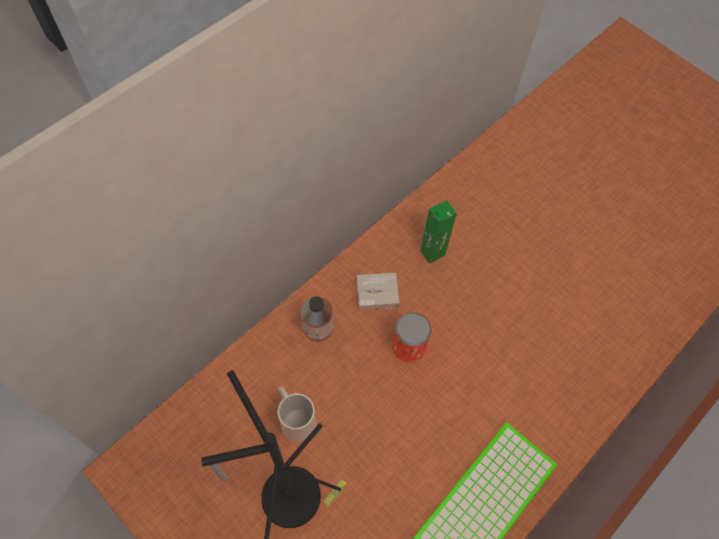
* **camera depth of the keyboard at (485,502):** 4.6ft
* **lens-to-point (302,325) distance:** 5.1ft
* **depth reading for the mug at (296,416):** 4.9ft
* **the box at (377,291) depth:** 5.2ft
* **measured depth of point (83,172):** 4.1ft
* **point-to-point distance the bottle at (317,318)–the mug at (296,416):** 0.7ft
